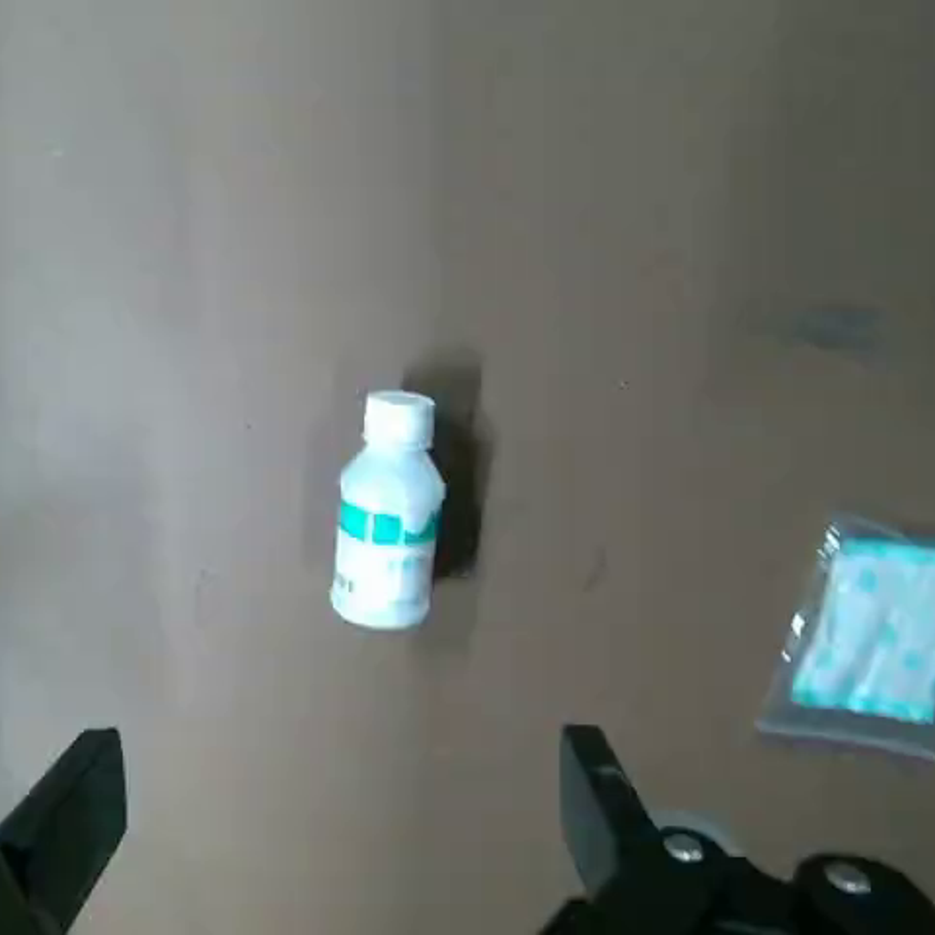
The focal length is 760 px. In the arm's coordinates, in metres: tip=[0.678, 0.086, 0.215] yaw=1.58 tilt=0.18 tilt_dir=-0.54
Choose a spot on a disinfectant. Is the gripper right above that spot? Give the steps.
Disinfectant: pixel (384, 536)
Spot straight below the gripper: (409, 493)
Offset right in the image ≈ -0.010 m
Offset up in the image ≈ -0.019 m
Image right, in the arm's axes = (cos(yaw), sin(yaw)) = (cos(1.58), sin(1.58)) = (-0.009, 1.000)
Image up, in the arm's axes = (-sin(yaw), cos(yaw)) = (-1.000, -0.009)
Move = offset right × image right + offset up × image up = -0.010 × (-0.009, 1.000) + (-0.019) × (-1.000, -0.009) = (0.019, -0.010) m
Target = tip + move = (0.678, 0.086) + (0.019, -0.010) = (0.697, 0.076) m
Distance to move = √(0.019² + (-0.010)²) = 0.021 m
Lined up (within 0.02 m)? 0.021 ≥ 0.02, so no
